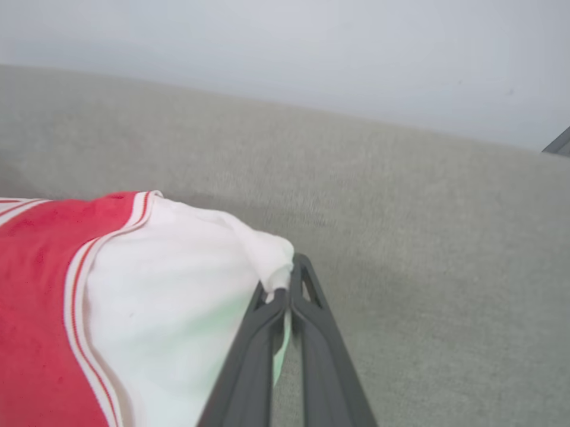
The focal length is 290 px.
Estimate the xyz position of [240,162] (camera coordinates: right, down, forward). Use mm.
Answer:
(-43, -49, 280)

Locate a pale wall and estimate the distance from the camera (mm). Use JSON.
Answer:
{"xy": [281, 47], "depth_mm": 402}

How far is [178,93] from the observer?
0.33m

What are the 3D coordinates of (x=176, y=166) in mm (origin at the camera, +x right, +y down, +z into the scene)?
(-104, -45, 280)

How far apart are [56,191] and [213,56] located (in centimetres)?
30.2

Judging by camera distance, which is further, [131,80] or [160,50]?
[160,50]

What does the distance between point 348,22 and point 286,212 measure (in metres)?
0.26

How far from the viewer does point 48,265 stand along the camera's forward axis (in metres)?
0.17

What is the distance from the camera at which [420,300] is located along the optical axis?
219 mm

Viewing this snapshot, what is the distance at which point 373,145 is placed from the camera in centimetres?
29.0

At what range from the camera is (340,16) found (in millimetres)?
344

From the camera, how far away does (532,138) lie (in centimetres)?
42.4

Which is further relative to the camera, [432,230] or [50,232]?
[432,230]

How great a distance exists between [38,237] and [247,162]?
169mm

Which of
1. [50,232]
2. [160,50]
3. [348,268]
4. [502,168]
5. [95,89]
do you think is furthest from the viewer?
[160,50]

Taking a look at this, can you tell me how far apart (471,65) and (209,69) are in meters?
0.37

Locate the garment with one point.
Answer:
[8,284]

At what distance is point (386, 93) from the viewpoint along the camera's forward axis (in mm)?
424

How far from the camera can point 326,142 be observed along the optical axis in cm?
29.2
